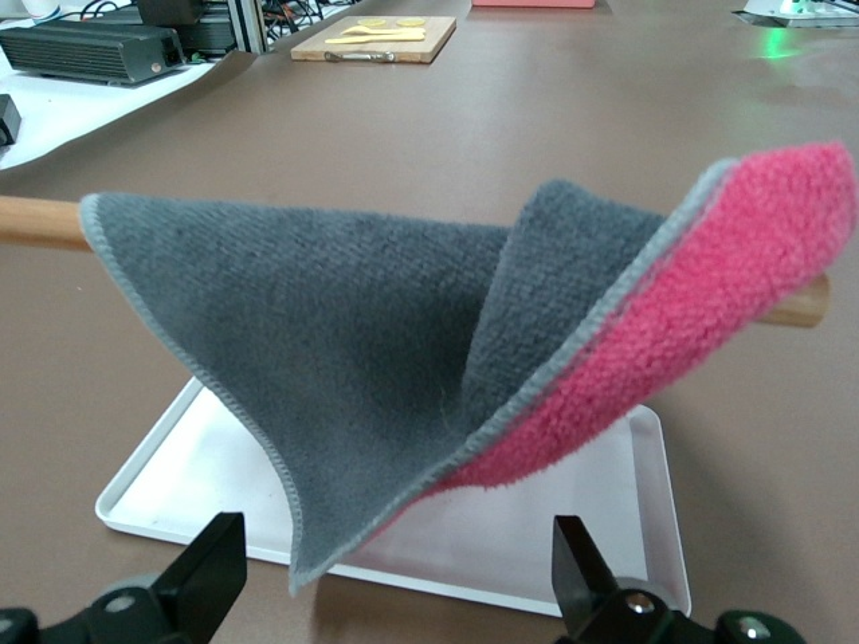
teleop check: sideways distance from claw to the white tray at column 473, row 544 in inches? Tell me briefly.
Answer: Looks like 1.0 inches right.
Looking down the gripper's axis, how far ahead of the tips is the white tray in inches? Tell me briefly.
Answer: About 1.7 inches, forward only.
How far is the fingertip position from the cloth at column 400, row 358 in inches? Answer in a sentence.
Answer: It measures 2.2 inches.
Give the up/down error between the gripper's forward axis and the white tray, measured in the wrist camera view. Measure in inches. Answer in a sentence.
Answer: Move 1.2 inches down.
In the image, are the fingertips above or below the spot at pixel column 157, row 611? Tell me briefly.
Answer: The fingertips appear above the spot at pixel column 157, row 611 in the image.
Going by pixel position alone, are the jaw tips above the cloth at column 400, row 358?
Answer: No.
